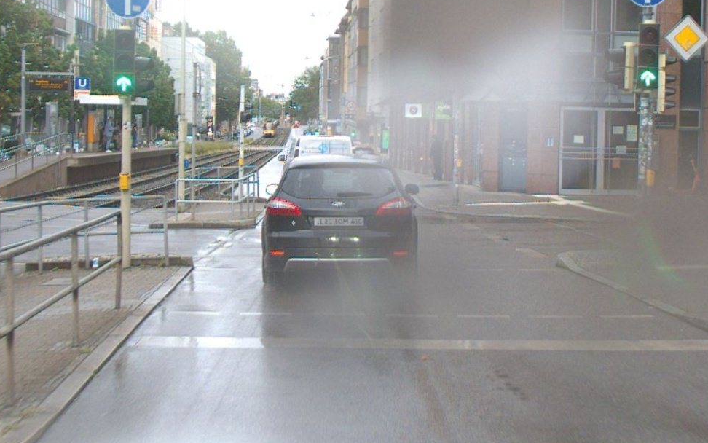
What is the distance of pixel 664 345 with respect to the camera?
31.6 feet

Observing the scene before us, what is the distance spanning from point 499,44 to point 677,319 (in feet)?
83.2

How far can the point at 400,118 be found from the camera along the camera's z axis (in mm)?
66058

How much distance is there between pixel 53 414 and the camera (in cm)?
701

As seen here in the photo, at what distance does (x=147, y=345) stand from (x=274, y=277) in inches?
137

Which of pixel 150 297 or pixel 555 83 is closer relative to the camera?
pixel 150 297

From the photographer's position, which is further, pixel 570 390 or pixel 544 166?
pixel 544 166

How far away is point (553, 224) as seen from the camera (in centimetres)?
2391

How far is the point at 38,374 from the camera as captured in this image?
812cm

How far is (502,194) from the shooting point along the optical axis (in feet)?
112

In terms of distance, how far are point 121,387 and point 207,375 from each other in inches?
27.2

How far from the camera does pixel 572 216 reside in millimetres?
25870

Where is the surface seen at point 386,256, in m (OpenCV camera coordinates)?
(0.35, 0.36, 12.70)

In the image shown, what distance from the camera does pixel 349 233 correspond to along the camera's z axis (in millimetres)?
12590

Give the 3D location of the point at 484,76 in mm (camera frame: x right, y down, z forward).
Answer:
(4194, -4456, 37804)

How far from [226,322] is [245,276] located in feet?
12.3

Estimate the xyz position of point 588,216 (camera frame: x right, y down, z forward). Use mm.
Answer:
(5088, -104, 25629)

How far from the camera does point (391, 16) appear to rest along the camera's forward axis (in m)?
76.6

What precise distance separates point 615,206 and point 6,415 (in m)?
23.8

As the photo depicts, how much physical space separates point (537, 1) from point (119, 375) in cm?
2821

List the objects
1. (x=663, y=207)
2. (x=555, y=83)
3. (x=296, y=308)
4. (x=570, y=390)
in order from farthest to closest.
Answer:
(x=555, y=83)
(x=663, y=207)
(x=296, y=308)
(x=570, y=390)

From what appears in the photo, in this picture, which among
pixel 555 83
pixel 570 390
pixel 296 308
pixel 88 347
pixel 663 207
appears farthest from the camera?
pixel 555 83

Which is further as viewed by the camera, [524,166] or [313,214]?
[524,166]
